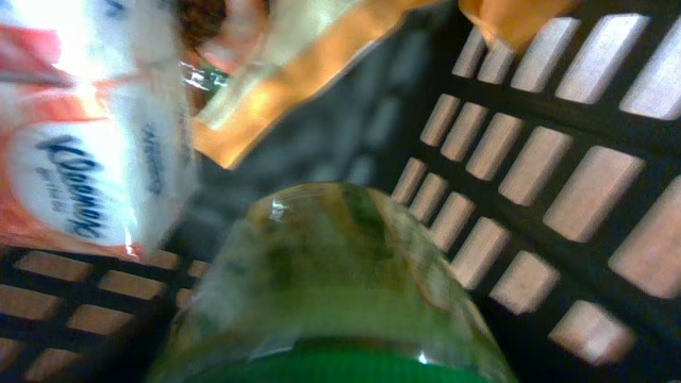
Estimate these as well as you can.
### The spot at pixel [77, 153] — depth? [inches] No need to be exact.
3 inches

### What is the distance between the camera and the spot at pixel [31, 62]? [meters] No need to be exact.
0.07 meters

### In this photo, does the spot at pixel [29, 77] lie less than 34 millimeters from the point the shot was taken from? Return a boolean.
false

